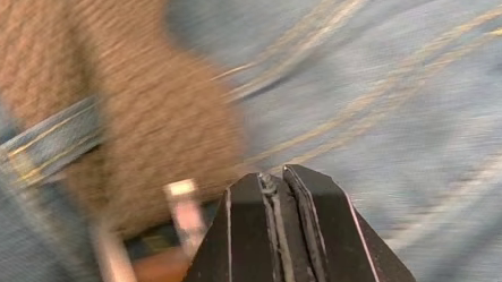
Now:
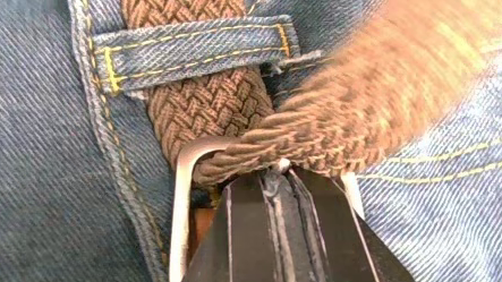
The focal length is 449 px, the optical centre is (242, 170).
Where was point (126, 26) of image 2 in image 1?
[32, 139]
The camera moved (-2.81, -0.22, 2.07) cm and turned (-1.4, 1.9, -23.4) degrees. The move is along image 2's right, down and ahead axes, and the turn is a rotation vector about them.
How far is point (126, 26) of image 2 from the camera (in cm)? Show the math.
Same point in image 1: (32, 139)
Lens distortion: small
Without the rotation = (32, 139) rotated by (1.4, -1.9, 23.4) degrees = (46, 42)
Parallax in x = 46 - 126 = -80 px
Pixels from centre = 46 - 242 = -196 px
Depth = (focal length * move right - pixels from centre * move ahead) / parallax = (449 * (-2.81) - (-196) * 2.07) / (-80) = (-1261.69 - (-405.72)) / (-80) = -855.97 / (-80) = 10.7 cm
